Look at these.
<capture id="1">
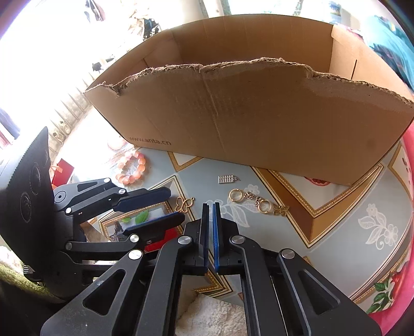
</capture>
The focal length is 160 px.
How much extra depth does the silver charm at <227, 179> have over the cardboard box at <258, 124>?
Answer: approx. 2.2 in
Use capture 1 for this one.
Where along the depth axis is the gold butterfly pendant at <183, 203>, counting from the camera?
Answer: approx. 5.9 in
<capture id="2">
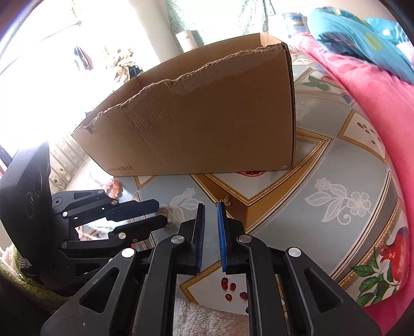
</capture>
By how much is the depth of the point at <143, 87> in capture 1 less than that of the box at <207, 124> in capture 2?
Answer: 0.9 in
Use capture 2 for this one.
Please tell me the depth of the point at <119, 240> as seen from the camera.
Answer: approx. 4.2 in
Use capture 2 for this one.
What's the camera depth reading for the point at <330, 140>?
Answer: approx. 5.4 in
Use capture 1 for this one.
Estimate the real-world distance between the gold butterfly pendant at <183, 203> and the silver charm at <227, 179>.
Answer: approx. 1.9 in
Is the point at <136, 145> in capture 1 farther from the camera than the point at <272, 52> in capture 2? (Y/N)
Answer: Y
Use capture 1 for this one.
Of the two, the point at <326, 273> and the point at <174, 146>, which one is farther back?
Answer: the point at <174, 146>
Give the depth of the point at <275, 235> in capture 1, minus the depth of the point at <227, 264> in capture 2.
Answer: 2.0 in
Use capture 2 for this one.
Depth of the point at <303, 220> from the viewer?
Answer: approx. 4.2 in
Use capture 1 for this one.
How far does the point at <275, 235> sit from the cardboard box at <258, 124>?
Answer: approx. 3.5 in
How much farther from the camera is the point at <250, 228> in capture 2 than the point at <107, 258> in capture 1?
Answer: 1.6 in
